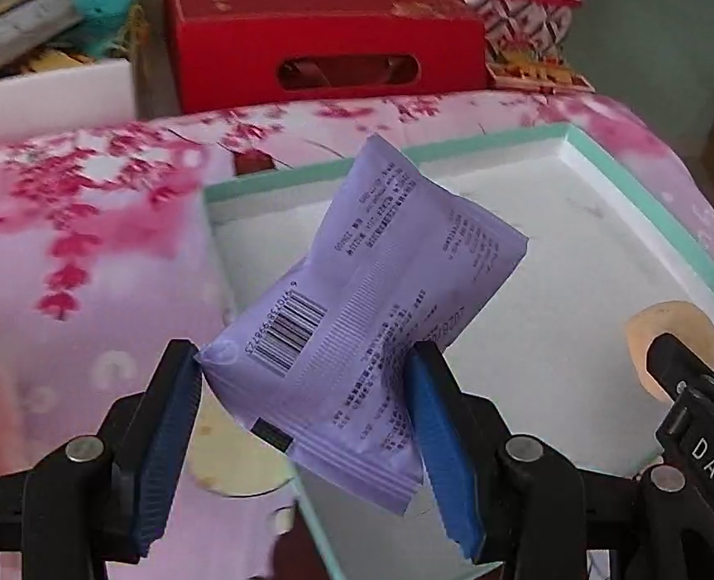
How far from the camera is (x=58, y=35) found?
0.399 metres

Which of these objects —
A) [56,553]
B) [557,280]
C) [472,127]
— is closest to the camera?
[56,553]

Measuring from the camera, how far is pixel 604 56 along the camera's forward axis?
0.944 metres

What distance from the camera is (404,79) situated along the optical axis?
0.501 meters

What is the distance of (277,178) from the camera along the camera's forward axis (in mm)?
292

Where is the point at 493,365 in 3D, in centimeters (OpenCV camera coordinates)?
(7.2, 4.0, 26.0)

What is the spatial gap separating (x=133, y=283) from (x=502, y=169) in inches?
10.60

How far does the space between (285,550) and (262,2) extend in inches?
18.27

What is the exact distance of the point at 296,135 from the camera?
1.189 ft

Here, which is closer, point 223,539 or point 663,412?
point 223,539

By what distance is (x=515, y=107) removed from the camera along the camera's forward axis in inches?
17.11

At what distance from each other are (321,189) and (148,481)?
0.255 meters

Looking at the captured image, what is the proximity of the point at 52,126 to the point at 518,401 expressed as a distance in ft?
1.283

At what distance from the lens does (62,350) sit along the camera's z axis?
0.227m

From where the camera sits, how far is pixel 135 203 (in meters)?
0.297

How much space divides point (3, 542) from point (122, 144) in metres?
0.328

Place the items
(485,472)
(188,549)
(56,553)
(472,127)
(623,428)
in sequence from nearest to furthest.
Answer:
(56,553) < (485,472) < (188,549) < (623,428) < (472,127)

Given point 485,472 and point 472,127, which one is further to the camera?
point 472,127

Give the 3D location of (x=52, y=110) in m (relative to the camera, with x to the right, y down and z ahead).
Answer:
(-0.243, -0.140, 0.337)

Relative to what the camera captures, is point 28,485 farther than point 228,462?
No

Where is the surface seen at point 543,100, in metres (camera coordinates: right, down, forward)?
(0.194, -0.184, 0.465)

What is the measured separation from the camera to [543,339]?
273 millimetres

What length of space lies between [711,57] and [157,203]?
151.2 cm
